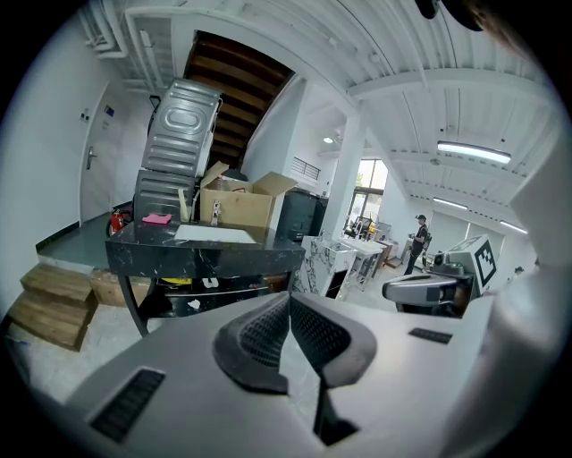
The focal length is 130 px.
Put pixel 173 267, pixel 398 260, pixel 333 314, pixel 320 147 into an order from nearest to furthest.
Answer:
1. pixel 333 314
2. pixel 173 267
3. pixel 398 260
4. pixel 320 147

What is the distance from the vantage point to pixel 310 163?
557.7 centimetres

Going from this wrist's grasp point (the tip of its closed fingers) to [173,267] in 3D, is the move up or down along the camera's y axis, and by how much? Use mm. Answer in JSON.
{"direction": "down", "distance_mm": 110}

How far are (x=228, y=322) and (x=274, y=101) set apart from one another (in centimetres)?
248.6

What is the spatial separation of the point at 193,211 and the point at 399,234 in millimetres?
6798

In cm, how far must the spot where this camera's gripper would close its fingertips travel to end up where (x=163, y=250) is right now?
57.2

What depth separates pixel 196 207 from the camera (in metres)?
1.088

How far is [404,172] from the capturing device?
10.090 feet

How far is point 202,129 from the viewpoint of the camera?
34.36 inches

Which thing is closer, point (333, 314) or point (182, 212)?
point (333, 314)

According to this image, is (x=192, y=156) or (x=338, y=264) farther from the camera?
(x=338, y=264)

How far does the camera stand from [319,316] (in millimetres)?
72

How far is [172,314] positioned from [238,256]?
577 mm

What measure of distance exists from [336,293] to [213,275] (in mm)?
1347

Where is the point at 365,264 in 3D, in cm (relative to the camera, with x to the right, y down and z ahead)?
(151.4, 70.3, 227.9)

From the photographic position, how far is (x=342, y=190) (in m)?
1.695

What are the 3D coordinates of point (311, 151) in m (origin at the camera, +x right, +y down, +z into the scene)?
(1.113, -3.269, 5.332)

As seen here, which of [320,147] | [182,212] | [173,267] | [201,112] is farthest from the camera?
[320,147]

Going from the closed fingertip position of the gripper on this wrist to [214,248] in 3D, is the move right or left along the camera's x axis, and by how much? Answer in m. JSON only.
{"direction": "left", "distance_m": 0.315}

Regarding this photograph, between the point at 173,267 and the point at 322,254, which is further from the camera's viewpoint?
the point at 322,254

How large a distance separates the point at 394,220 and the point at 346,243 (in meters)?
5.148

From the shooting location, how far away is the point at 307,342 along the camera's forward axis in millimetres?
79

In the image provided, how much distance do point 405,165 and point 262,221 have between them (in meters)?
4.082

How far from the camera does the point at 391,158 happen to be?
2443mm

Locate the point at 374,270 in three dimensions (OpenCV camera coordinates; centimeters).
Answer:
(201.3, 98.2, 264.6)

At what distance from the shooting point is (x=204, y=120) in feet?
2.791

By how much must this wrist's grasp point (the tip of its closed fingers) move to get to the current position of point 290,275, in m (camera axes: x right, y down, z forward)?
(0.020, 0.269, 0.748)
